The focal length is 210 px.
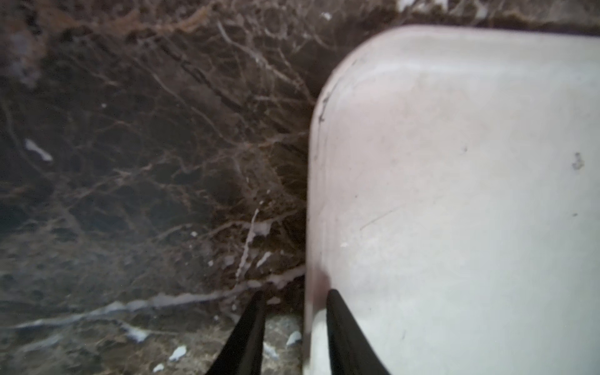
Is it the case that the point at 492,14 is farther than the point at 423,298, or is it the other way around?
the point at 423,298

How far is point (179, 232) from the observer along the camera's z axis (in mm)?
87

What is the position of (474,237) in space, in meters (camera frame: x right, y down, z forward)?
(0.084, 0.024, 0.098)

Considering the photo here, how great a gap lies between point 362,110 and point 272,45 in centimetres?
4.0

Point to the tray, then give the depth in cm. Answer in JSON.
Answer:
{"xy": [454, 195], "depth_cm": 9.2}

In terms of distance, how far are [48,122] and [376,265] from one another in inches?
5.43

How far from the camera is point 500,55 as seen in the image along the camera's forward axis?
0.255 feet

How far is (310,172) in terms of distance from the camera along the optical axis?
0.08 m

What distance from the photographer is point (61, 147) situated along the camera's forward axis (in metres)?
0.08

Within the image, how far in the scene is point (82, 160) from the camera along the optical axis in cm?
7.8

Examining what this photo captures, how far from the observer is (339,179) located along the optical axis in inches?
3.35

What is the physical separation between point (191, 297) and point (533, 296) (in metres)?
0.17

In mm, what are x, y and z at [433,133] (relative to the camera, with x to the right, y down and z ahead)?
(57, -18, 86)

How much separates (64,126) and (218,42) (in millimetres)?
62

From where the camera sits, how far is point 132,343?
95 mm

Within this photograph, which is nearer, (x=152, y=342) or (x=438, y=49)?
(x=438, y=49)

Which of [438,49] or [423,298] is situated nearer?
[438,49]

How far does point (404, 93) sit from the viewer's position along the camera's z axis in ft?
0.27
